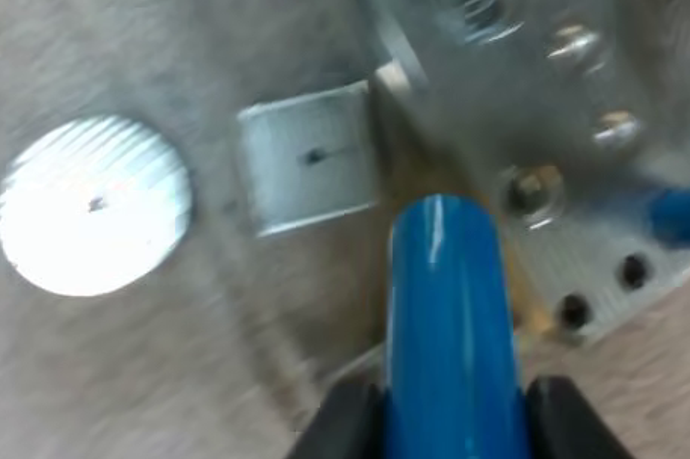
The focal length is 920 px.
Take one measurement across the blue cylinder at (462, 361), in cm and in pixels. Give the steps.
Physical span ≈ 1.5 cm
Endpoints: (387, 361), (515, 361)
Apparent span = 515 - 387 = 128 px
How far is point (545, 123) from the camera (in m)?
0.27
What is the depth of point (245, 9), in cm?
30.9
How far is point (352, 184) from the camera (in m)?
0.28
